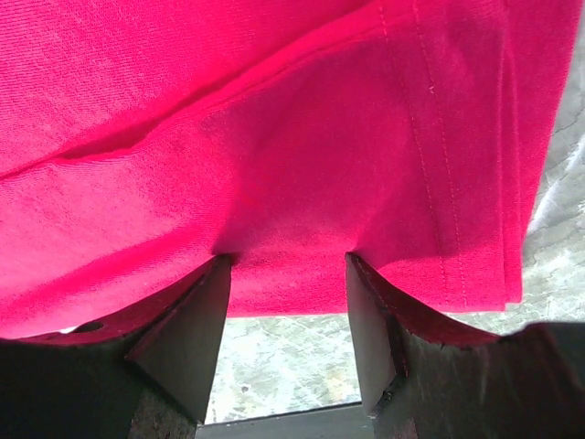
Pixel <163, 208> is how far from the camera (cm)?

13 centimetres or so.

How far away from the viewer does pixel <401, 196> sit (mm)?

It's about 117 millimetres away.

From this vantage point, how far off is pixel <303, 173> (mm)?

I'd say 113 millimetres.

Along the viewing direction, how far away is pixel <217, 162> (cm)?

Approximately 11 centimetres.

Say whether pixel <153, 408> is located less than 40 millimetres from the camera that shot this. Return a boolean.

False

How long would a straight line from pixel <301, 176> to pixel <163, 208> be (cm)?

The distance is about 5 centimetres.

